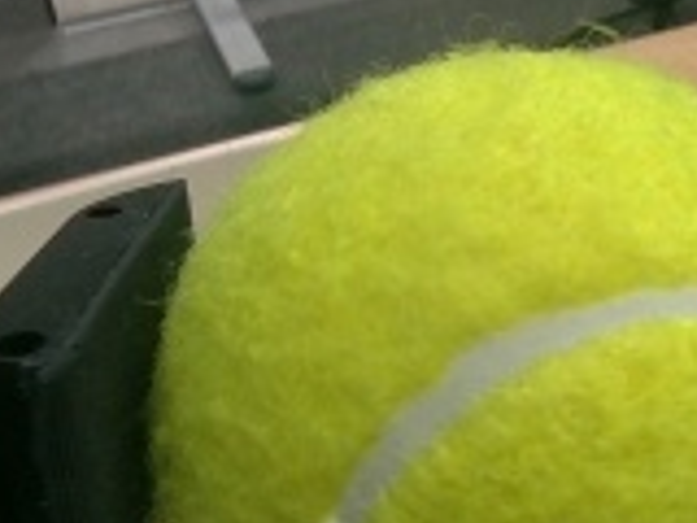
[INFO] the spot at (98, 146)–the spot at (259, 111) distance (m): 0.264
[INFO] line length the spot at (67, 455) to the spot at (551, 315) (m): 0.041
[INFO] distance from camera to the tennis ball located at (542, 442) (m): 0.063
